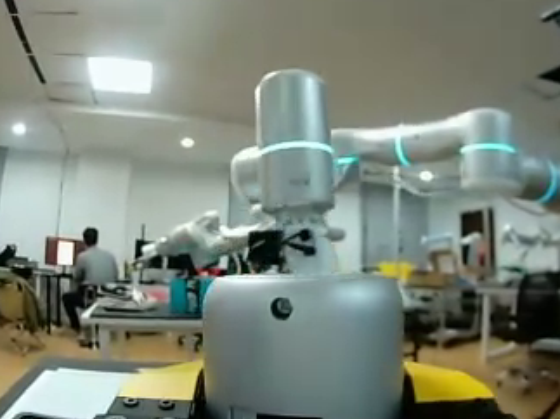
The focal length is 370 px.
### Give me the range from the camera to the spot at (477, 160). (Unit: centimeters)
66.6

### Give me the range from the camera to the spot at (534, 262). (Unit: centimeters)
312.0

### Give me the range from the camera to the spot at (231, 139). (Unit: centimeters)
458.0

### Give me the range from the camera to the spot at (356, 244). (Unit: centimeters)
493.9

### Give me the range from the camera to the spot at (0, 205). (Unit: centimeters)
414.7

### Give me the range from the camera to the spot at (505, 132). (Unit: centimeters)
65.0

